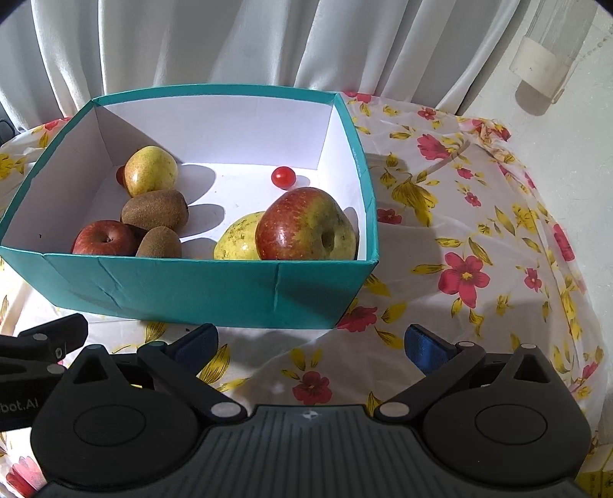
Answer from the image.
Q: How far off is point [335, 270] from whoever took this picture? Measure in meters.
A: 0.153 m
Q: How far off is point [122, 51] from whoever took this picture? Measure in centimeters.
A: 27.6 cm
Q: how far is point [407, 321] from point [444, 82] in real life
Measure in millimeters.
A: 526 mm
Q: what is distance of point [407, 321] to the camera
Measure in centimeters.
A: 25.4 cm
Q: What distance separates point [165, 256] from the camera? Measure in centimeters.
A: 21.1 cm
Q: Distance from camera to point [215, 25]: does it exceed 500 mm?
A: nope
